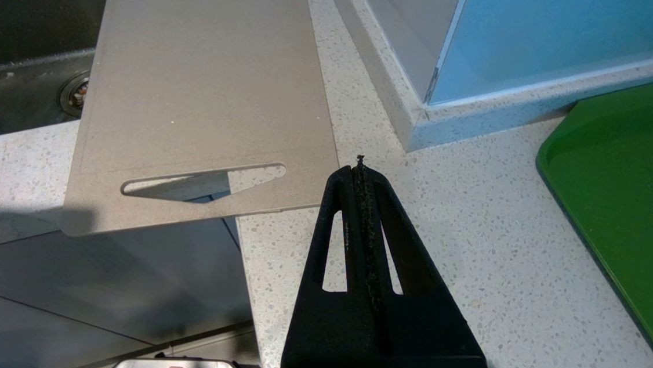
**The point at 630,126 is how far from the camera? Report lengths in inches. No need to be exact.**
The depth is 15 inches.

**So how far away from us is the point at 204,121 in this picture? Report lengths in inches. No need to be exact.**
Depth: 15 inches.

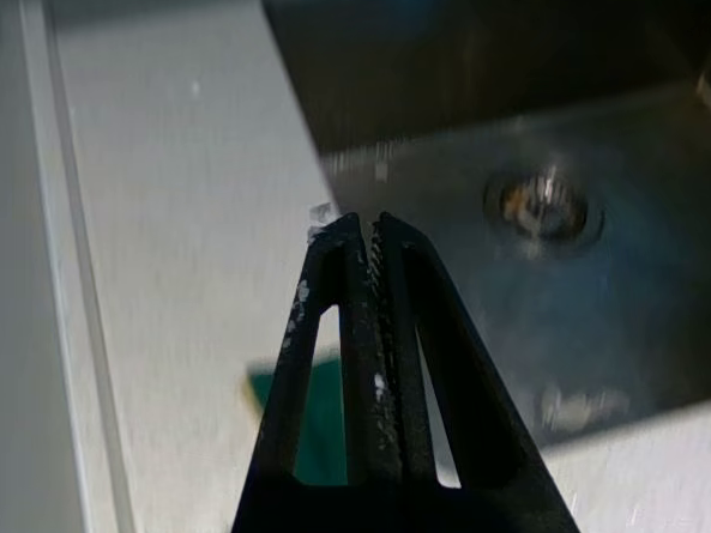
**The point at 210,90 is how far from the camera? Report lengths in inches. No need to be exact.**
The depth is 20 inches.

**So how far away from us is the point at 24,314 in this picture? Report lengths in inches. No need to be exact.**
Depth: 13 inches.

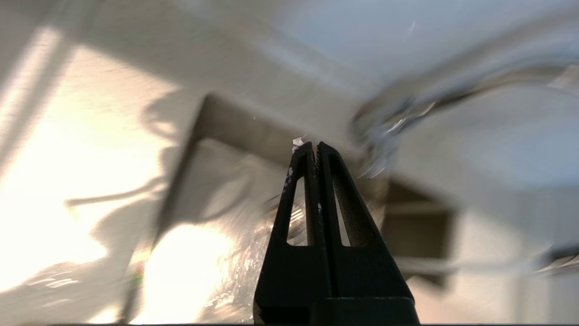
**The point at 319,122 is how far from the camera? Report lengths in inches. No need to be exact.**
The depth is 19 inches.

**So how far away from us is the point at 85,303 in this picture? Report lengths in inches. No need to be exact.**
Depth: 12 inches.

